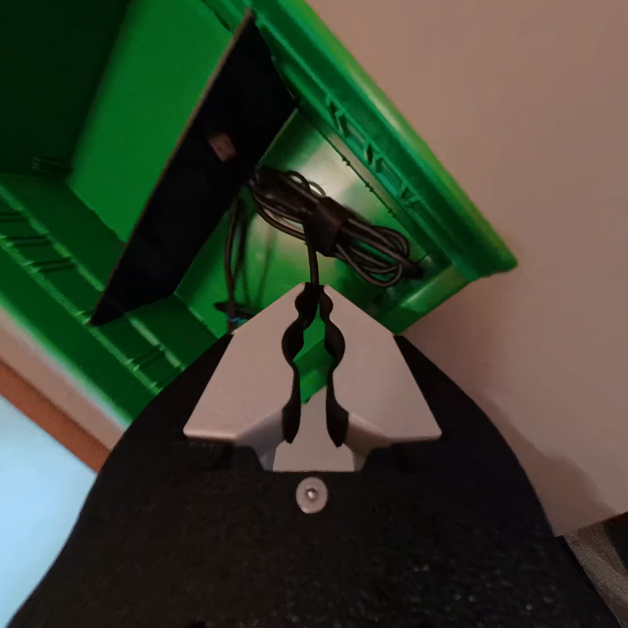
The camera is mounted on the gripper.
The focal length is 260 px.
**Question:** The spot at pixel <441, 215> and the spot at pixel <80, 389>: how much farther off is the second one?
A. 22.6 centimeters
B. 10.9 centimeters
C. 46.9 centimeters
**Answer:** A

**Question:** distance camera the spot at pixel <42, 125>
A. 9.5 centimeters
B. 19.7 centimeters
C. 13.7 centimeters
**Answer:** B

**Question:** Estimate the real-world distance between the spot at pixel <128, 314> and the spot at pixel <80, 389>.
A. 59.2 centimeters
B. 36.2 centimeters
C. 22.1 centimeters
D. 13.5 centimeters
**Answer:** C

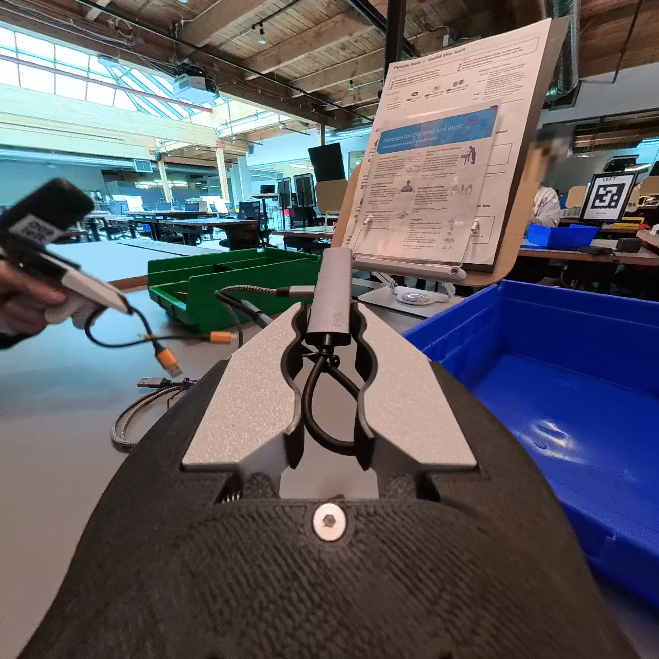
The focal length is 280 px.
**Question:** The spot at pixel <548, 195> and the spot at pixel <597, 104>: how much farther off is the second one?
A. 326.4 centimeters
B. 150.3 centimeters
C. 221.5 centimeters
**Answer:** A

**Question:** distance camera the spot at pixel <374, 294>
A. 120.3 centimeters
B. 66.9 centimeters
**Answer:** B

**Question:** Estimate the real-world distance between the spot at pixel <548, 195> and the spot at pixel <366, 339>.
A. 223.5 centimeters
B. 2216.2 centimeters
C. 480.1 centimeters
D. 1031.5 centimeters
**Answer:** A

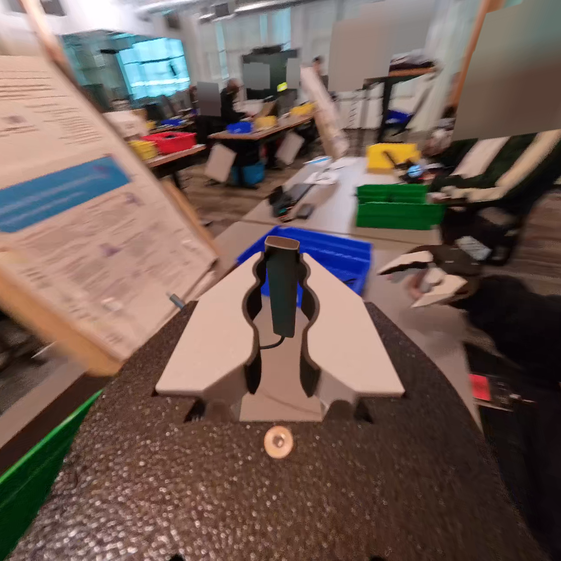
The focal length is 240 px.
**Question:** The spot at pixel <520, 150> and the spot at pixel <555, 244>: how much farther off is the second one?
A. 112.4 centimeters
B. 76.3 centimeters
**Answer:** A

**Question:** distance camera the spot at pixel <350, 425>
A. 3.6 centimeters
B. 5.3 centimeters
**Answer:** B

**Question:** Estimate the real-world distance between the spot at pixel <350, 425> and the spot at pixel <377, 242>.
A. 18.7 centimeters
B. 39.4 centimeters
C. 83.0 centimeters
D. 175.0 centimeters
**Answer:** C

